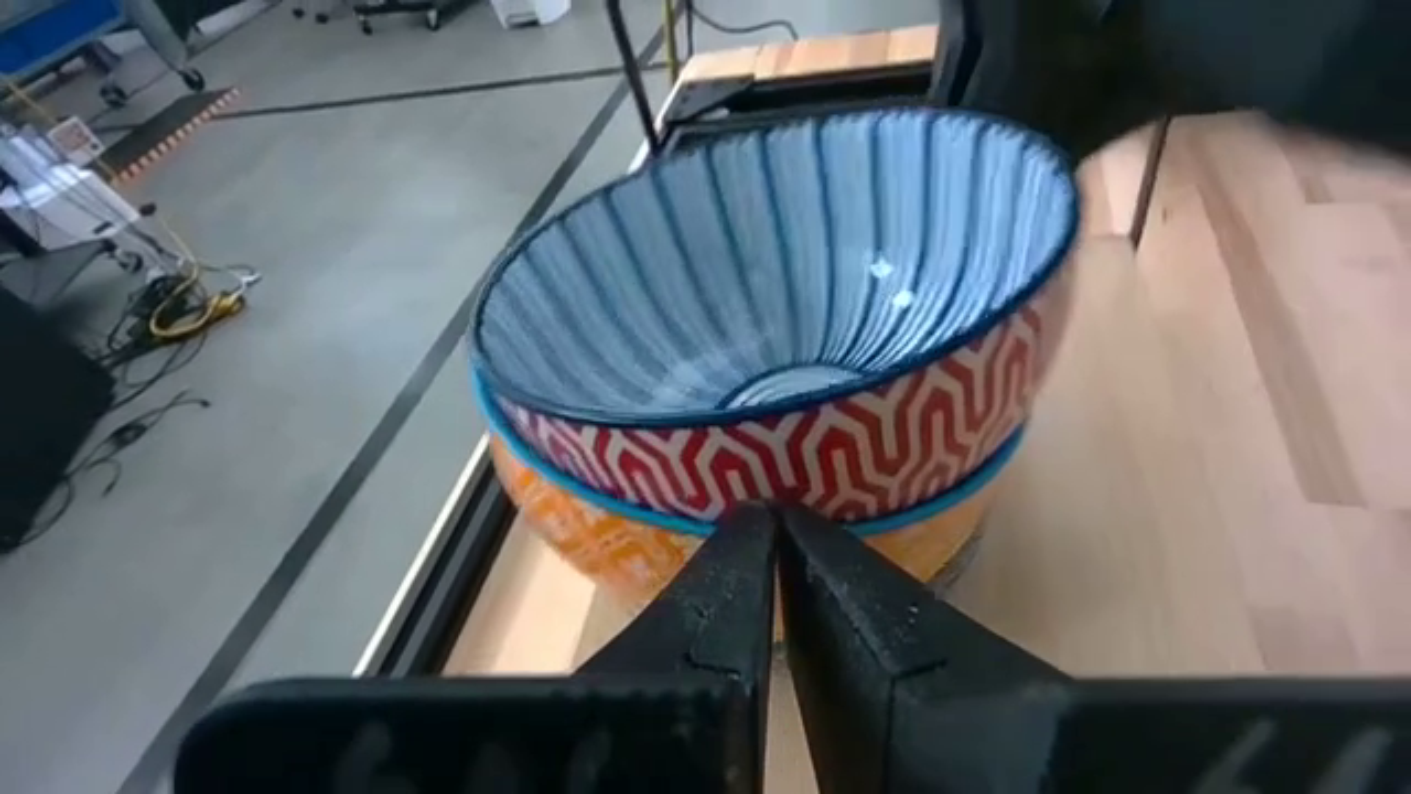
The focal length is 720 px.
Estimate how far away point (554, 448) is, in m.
0.117
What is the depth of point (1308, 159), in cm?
37.5
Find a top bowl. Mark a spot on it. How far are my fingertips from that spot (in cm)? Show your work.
Where the fingertips would meet: at (778, 529), depth ≈ 11.0 cm
Top bowl: at (770, 287), depth ≈ 19.8 cm
Ahead = object depth − fingertip depth = 19.8 − 11.0 = 8.8 cm
Right of the fingertips ≈ 0.6 cm
Down from the fingertips ≈ -5.1 cm
Distance = √(ahead² + right² + down²) = √(8.8² + 0.6² + (-5.1)²) = 10.2 cm
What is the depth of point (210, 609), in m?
1.456
